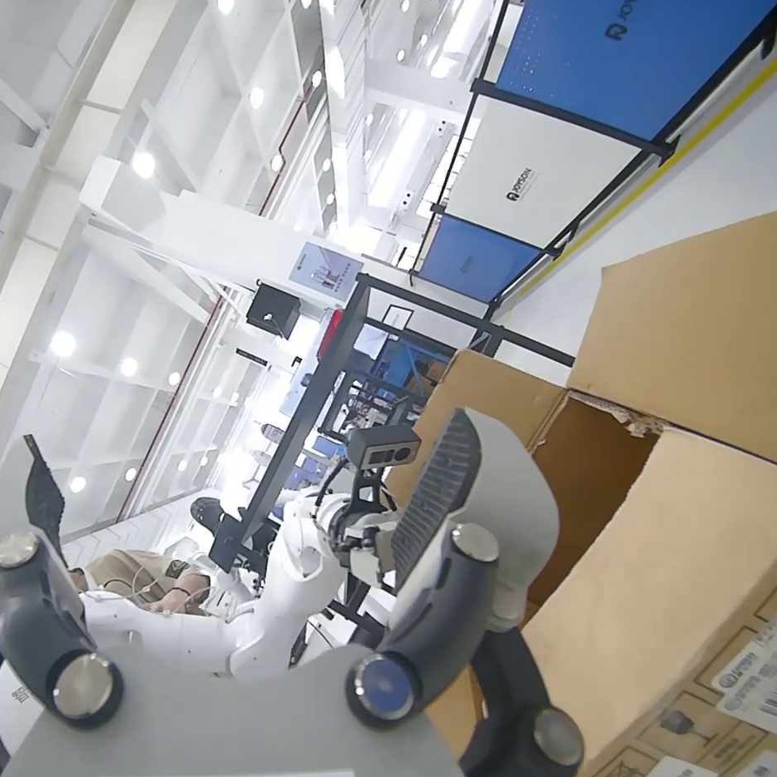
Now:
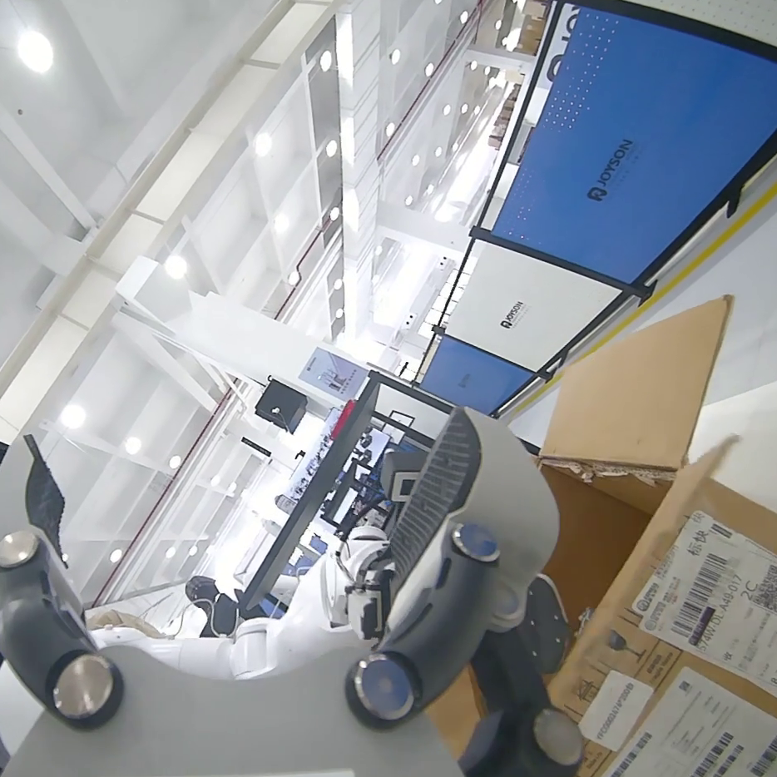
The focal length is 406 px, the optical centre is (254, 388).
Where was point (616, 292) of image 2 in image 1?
[634, 151]
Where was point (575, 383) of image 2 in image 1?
[623, 293]
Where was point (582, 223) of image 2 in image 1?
[601, 68]
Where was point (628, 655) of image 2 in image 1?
[693, 740]
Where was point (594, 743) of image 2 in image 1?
out of view
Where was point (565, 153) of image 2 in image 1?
out of view
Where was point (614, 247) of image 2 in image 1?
[635, 97]
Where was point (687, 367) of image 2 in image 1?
out of view
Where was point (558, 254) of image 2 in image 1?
[572, 109]
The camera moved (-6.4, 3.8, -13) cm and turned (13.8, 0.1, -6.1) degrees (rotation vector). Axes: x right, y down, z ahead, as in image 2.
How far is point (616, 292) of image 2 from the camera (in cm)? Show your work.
In image 1: (634, 151)
Lens distortion: too large to triangulate
Estimated depth ≈ 242.9 cm
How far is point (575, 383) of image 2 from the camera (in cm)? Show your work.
In image 1: (623, 293)
Lens distortion: too large to triangulate
Estimated depth ≈ 45.4 cm
